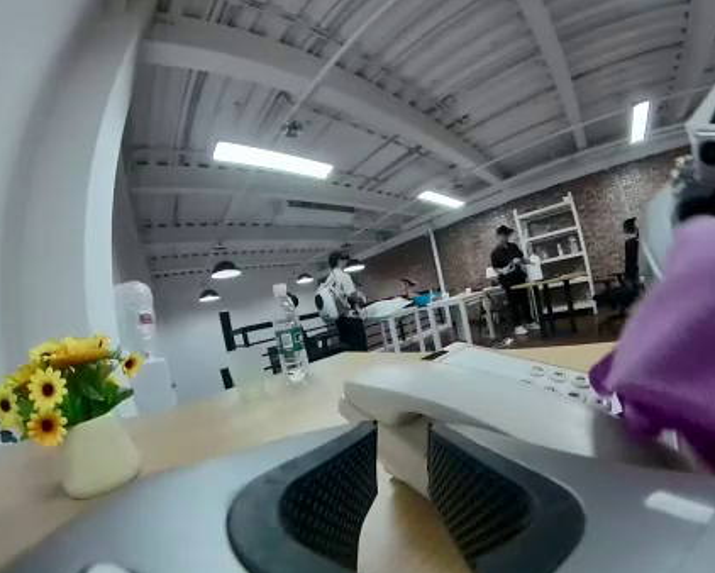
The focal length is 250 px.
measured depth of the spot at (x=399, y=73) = 6.3 feet
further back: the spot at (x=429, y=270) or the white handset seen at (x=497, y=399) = the spot at (x=429, y=270)
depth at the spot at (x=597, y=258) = 9.6 feet
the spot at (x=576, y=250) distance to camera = 10.2 feet
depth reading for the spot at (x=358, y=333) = 8.1 feet
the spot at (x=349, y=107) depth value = 6.4 feet
